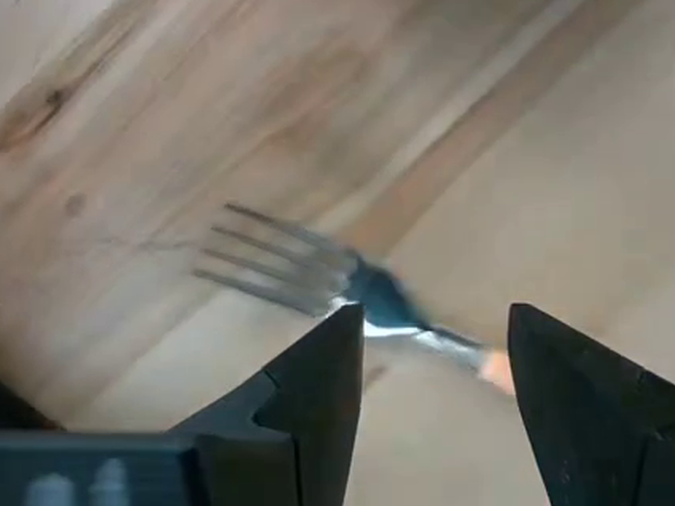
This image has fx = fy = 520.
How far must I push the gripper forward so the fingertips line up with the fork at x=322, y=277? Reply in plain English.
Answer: The gripper's remaining advance to be level with the fork at x=322, y=277 is 47 mm.
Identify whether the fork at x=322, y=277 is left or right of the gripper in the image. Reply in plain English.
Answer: From the hand's current position, the fork at x=322, y=277 is to the left.
